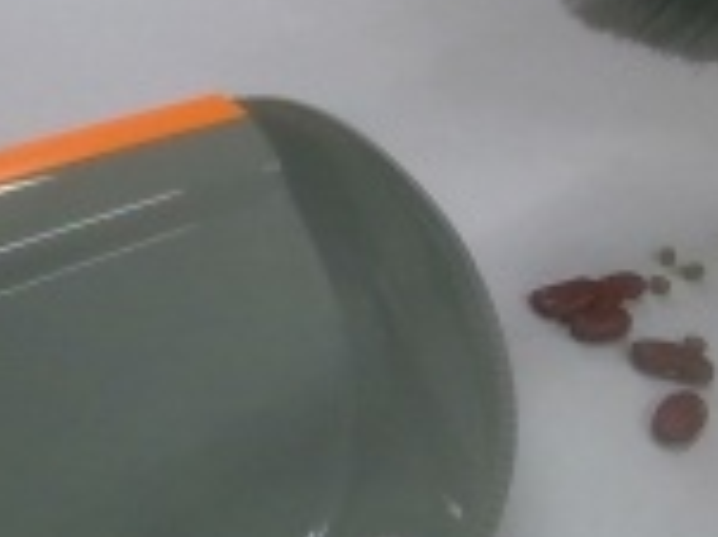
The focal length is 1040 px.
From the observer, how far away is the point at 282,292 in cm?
22.8

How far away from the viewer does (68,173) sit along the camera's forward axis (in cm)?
23.4

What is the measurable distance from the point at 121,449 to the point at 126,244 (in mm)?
52

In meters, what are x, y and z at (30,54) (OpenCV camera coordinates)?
(-0.089, -0.058, 0.269)

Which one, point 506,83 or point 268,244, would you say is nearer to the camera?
point 268,244

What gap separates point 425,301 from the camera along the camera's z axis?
0.721ft

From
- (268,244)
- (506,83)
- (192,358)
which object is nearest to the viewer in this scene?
(192,358)

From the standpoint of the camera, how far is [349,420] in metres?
0.21

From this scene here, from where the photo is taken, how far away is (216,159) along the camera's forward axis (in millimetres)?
247

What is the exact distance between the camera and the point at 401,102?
290mm

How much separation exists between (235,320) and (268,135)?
0.06 meters

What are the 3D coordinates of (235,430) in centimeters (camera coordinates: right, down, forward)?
(-2.5, 3.1, 20.2)

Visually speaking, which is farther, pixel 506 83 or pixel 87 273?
pixel 506 83

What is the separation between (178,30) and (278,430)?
13.7cm

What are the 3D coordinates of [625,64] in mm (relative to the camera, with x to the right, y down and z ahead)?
(81, -64, 329)

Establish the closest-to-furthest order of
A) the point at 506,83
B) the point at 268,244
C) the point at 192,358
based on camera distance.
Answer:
the point at 192,358 → the point at 268,244 → the point at 506,83

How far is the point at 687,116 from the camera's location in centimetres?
31.4

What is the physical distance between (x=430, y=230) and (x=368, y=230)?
1.9 cm

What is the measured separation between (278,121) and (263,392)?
0.08 m

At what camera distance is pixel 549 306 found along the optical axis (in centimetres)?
24.7

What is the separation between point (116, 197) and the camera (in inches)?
9.17

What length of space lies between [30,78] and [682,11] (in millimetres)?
159
